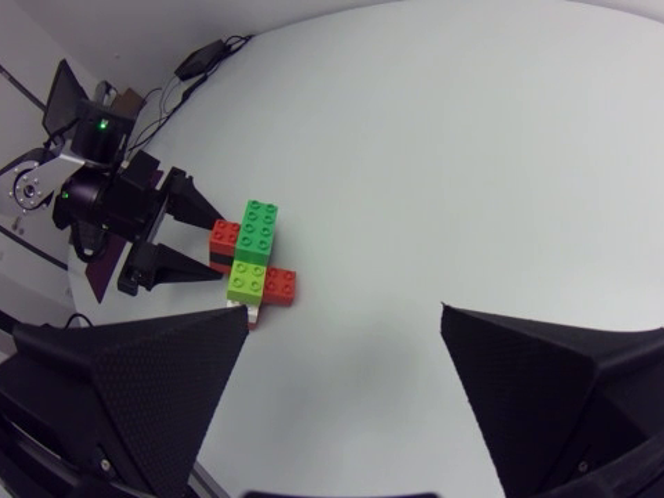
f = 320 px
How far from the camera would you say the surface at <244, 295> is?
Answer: 0.284 m
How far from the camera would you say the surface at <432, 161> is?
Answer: 0.310 m
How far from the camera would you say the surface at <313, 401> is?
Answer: 0.266 m
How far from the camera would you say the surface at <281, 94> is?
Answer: 0.527 m
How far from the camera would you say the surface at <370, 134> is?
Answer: 0.370 m
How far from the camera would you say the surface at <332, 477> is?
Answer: 0.225 m
